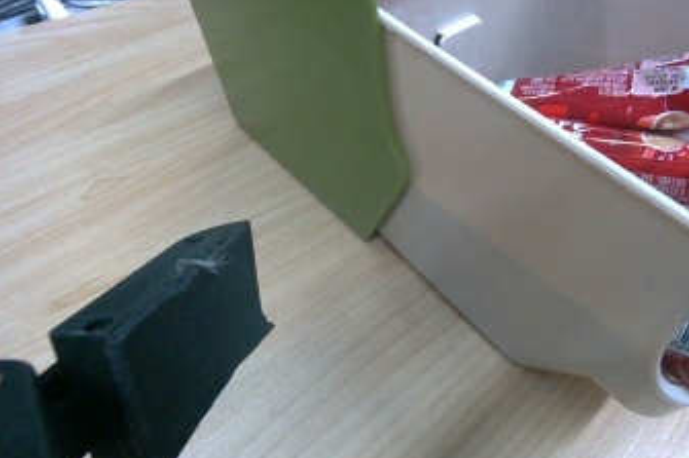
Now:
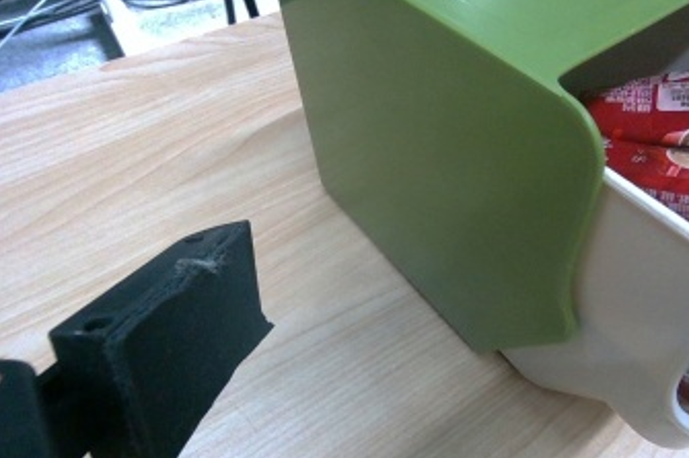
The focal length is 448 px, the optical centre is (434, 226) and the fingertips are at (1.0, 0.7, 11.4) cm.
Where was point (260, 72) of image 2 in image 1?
[180, 32]
